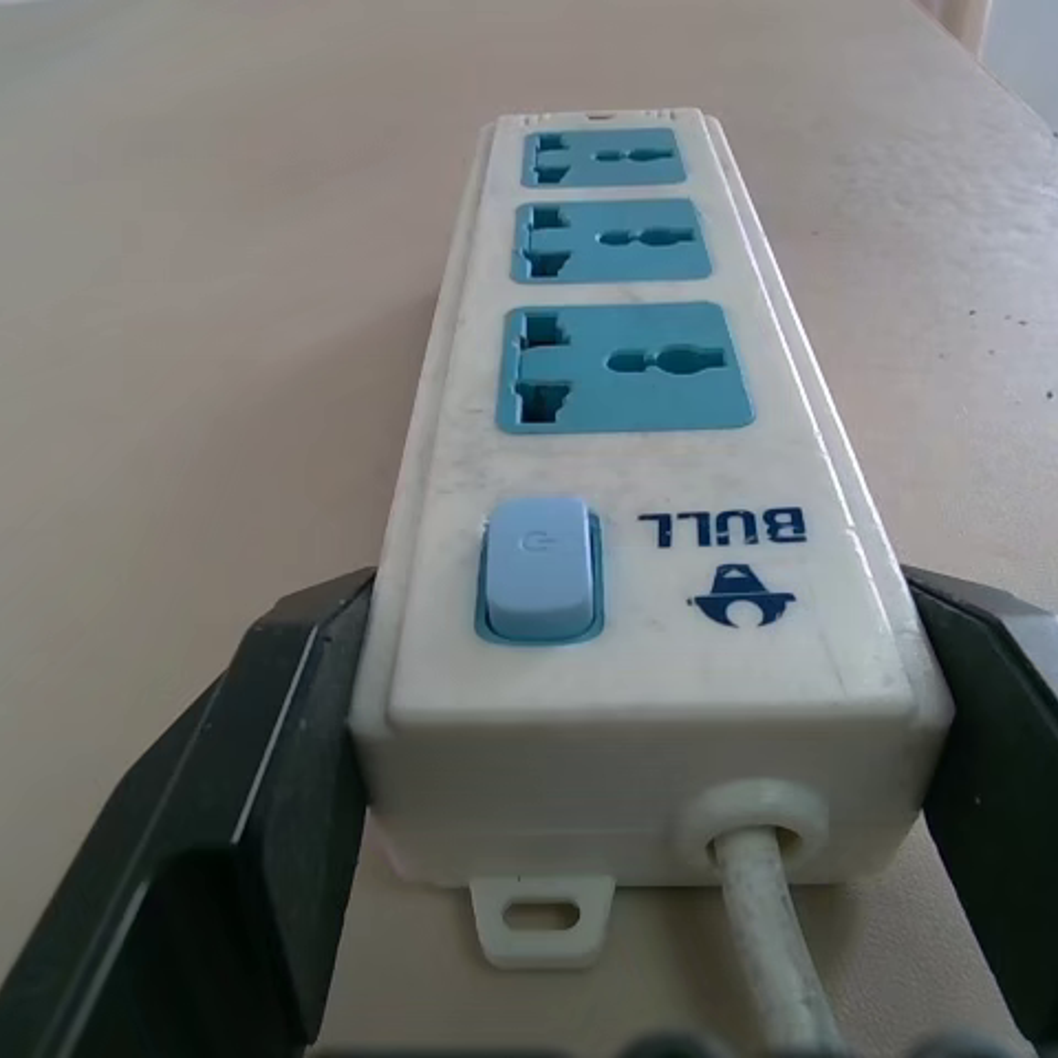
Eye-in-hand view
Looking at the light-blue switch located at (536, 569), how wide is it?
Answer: About 0.5 inches across.
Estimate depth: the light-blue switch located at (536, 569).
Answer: Around 3.4 inches.
